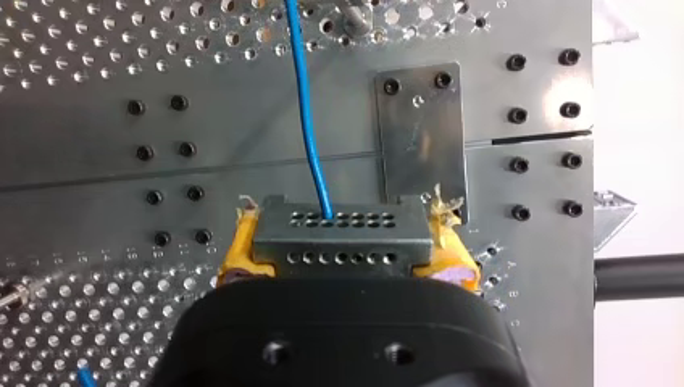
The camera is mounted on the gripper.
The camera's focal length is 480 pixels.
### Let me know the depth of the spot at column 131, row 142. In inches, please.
~14.1in

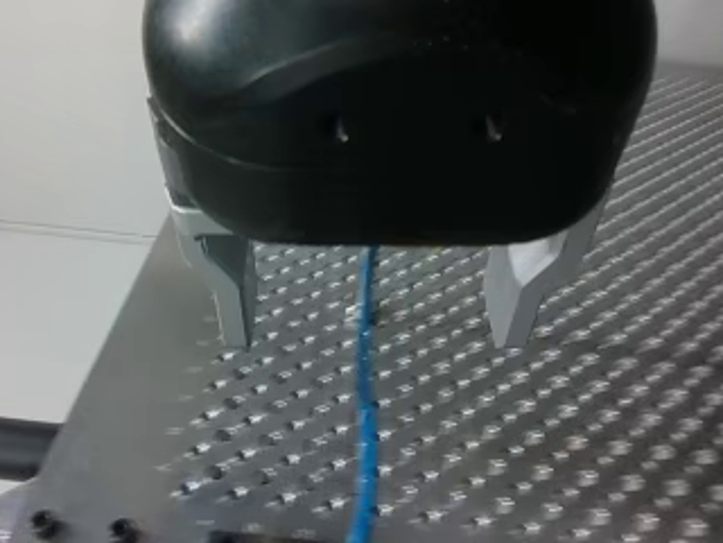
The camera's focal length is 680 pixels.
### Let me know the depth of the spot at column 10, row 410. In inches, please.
~44.6in

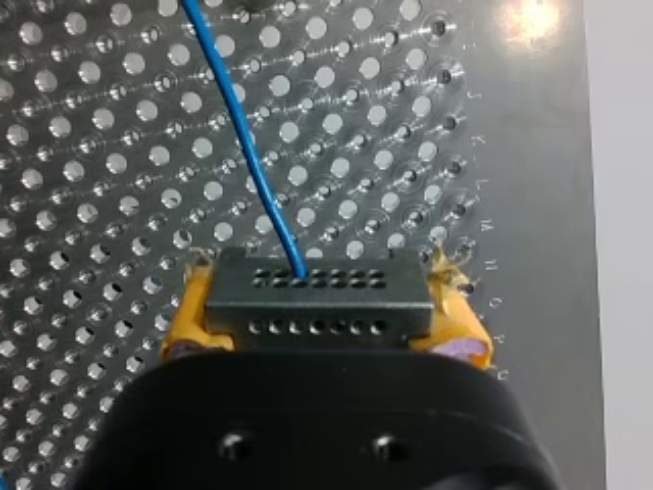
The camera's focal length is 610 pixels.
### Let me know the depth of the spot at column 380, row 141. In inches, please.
~12.1in

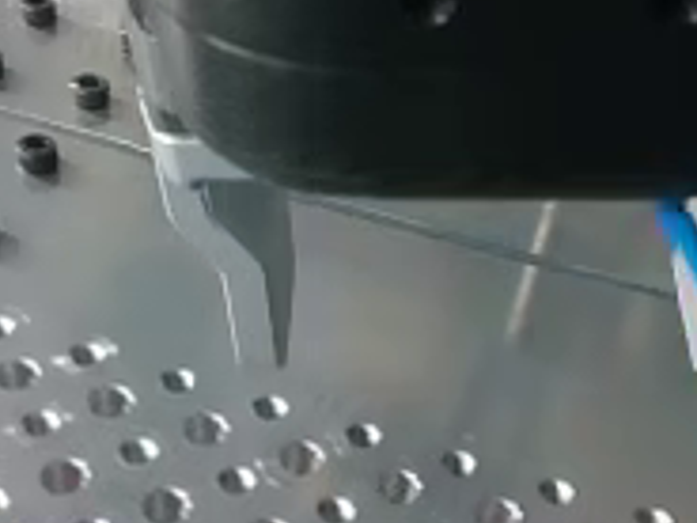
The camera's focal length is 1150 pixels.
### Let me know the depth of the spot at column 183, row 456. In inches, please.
~8.9in

